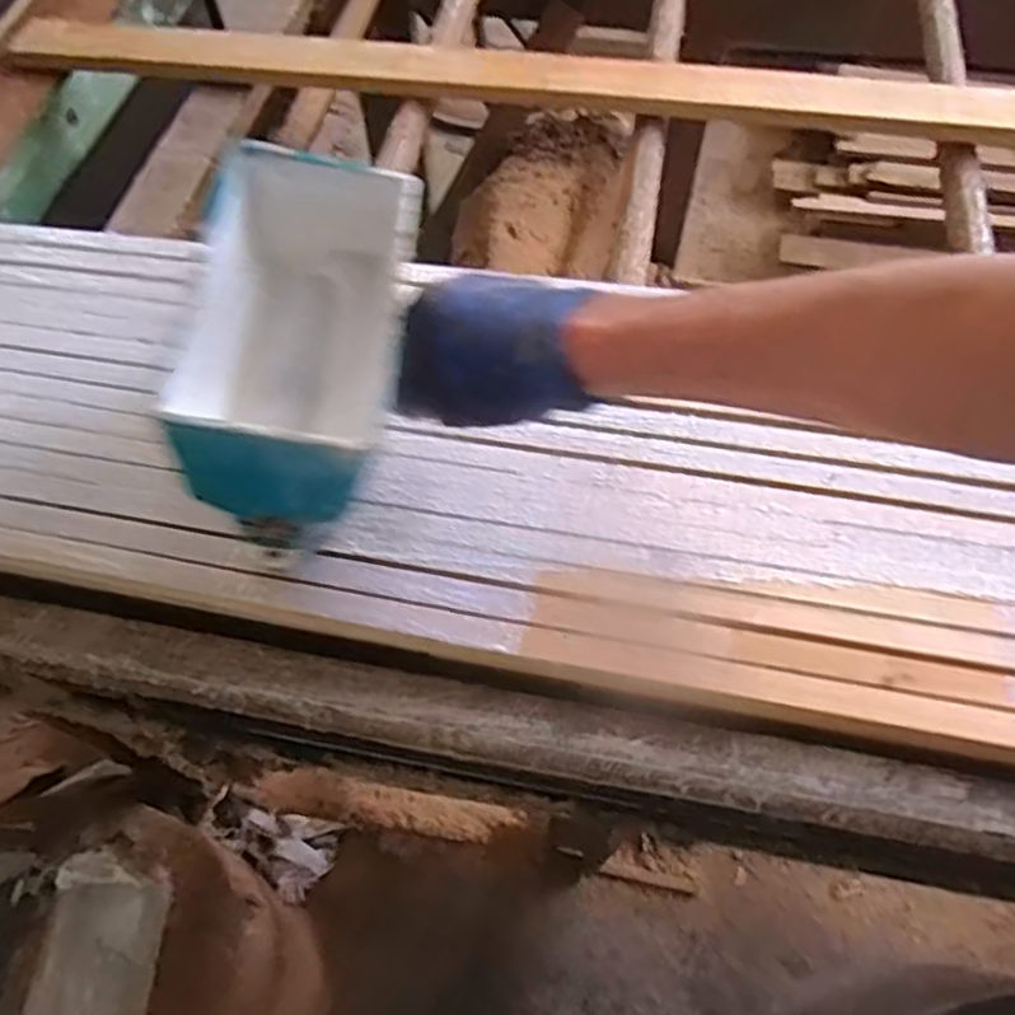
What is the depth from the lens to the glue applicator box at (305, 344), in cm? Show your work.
Opposite edges: (356, 162), (254, 542)
Real size parallel to the image plane: about 21.4 cm
Size in pixels = sqrt((356 - 254)^2 + (542 - 162)^2) = 393 px
Focal length: about 800 px
Depth = focal length * real size / size in pixels = 800 * 21.4 / 393 = 43.6 cm
